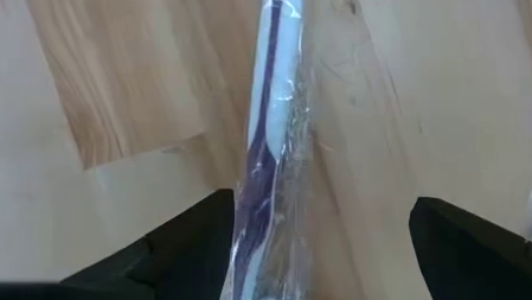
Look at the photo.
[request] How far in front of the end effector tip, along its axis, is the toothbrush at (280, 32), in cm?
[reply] About 3.3 cm.
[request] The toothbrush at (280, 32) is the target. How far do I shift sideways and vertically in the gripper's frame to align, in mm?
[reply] Left by 13 mm, up by 44 mm.
